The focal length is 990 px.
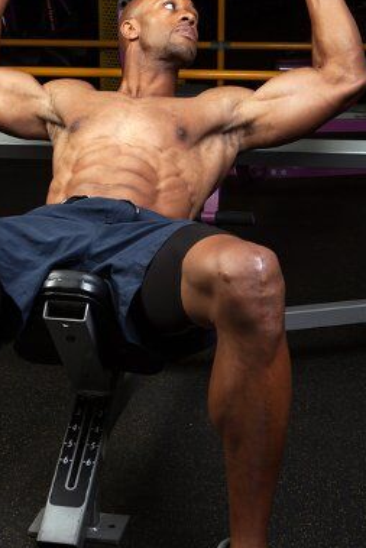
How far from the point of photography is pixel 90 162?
1.83 m

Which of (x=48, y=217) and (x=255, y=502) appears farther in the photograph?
(x=48, y=217)

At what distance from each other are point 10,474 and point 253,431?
653 millimetres

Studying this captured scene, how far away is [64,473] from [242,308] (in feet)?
1.65

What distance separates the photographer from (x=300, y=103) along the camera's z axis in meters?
1.87

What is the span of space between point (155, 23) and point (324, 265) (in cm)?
133

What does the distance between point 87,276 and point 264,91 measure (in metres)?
0.68

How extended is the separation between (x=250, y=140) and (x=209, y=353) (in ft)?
2.22

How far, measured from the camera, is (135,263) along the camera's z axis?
1.45 m

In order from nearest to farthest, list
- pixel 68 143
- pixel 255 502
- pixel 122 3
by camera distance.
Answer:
pixel 255 502, pixel 68 143, pixel 122 3

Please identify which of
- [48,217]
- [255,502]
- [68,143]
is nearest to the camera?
[255,502]

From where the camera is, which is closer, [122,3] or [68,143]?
[68,143]

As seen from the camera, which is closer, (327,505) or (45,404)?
(327,505)

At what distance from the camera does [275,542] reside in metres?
1.58

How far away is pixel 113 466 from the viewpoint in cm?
185

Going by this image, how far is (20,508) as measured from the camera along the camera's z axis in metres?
1.69

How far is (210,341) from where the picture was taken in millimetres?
1481

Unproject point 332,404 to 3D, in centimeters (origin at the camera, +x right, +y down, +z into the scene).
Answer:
(31, 27, 212)

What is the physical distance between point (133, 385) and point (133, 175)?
0.43 m

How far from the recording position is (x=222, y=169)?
1.90m

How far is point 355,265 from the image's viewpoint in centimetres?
307

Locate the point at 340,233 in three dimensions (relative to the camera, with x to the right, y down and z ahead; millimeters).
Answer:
(545, -141, 3461)

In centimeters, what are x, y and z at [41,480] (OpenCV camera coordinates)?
(-25, 37, 179)
